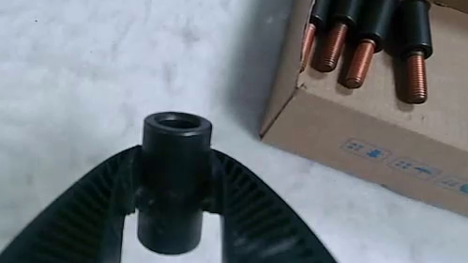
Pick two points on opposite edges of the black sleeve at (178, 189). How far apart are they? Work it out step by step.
Real size ≈ 4.4 cm
Edges: (178, 112), (178, 254)
Size in the image = 254 - 112 = 142 px
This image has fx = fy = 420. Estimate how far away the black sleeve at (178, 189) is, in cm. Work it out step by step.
Depth = focal length · real size / size in the image = 420 · 4.4 / 142 = 13.0 cm
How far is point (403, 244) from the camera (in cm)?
19.6
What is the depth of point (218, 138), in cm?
21.0
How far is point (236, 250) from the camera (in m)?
0.089
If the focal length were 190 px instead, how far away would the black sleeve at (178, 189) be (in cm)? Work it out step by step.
Depth = focal length · real size / size in the image = 190 · 4.4 / 142 = 5.9 cm
